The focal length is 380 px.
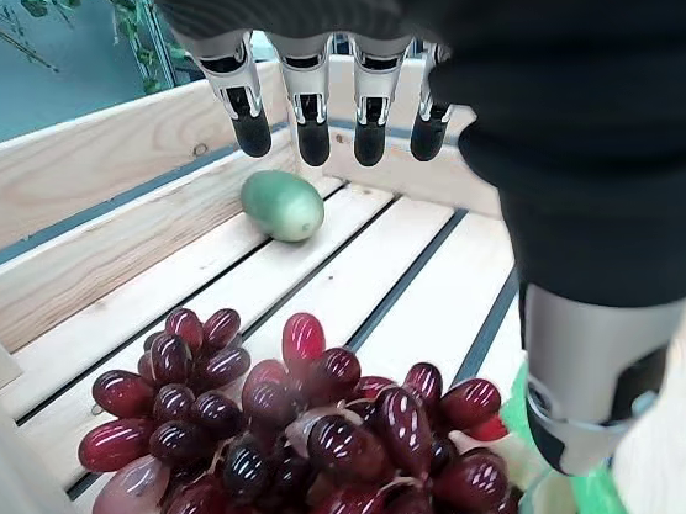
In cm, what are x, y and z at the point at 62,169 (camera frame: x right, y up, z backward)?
(-19.0, 5.9, -27.7)

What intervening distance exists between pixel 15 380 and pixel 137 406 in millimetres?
144

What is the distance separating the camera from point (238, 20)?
79mm

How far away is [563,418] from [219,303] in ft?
0.893

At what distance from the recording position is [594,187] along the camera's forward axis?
0.049 meters

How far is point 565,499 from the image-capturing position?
0.174 m

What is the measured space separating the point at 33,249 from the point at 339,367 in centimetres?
24.8

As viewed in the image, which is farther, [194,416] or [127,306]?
[127,306]

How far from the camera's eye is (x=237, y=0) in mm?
73

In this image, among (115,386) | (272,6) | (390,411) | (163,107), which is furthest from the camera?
(163,107)

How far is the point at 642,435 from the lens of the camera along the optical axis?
202mm

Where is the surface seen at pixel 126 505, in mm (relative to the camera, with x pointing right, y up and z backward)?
(-77, -88, -135)

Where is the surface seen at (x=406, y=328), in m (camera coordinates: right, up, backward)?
(0.046, -0.052, -0.276)

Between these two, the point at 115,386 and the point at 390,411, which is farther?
the point at 115,386

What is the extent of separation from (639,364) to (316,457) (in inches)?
3.57

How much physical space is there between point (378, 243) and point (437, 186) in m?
0.092

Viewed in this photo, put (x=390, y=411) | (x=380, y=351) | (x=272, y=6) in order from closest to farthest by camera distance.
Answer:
(x=272, y=6) → (x=390, y=411) → (x=380, y=351)

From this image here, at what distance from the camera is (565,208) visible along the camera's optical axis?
0.175ft

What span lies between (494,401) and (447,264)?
18.8 cm

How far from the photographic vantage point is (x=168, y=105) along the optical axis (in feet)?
1.064

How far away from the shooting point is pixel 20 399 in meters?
0.245

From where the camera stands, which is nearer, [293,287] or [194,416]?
[194,416]

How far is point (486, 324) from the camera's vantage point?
0.898 feet
